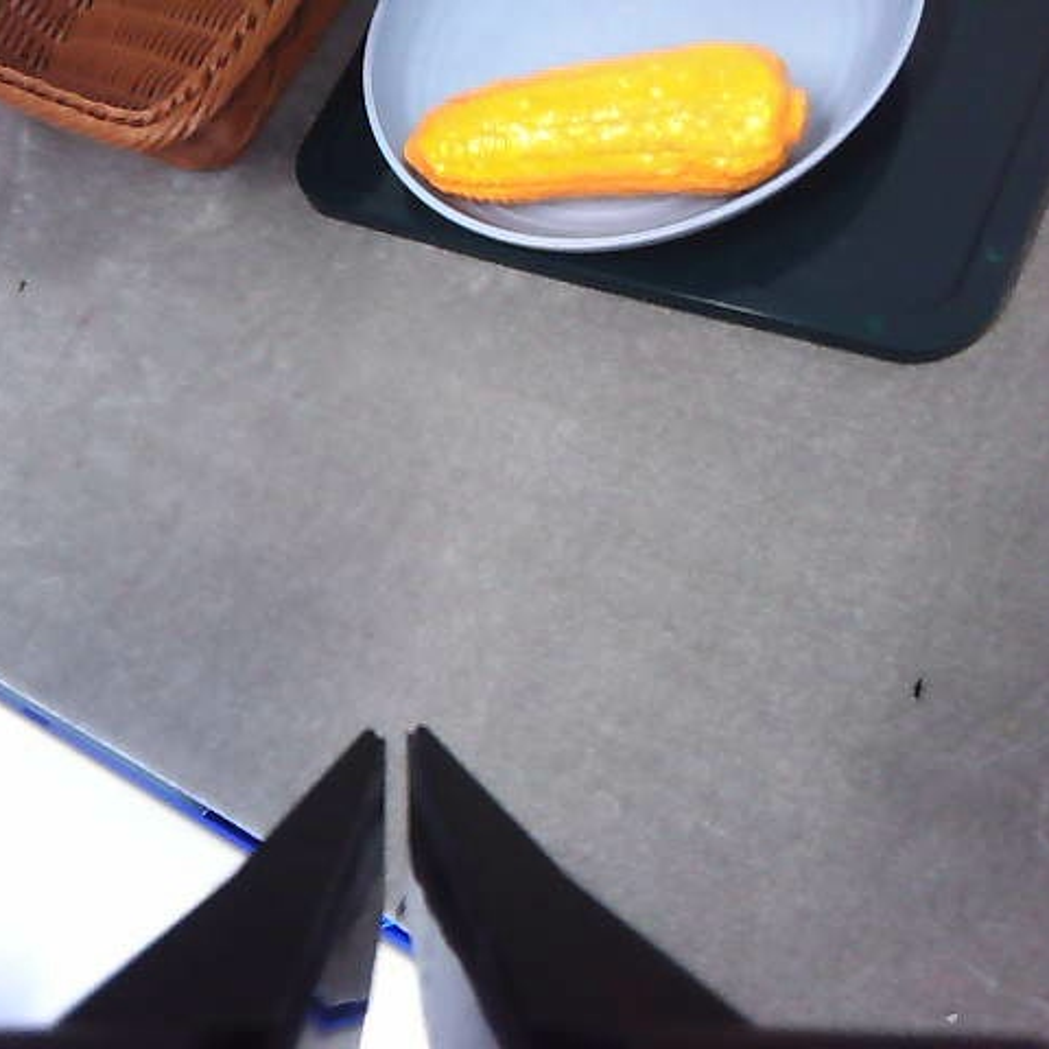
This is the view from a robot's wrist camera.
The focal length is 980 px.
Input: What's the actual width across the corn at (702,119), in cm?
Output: About 4.3 cm.
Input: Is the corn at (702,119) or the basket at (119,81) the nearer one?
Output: The corn.
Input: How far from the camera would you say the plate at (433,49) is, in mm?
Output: About 398 mm.
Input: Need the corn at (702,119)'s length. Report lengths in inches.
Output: About 5.2 in.
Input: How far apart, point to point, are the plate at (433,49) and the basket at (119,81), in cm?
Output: About 15.3 cm.
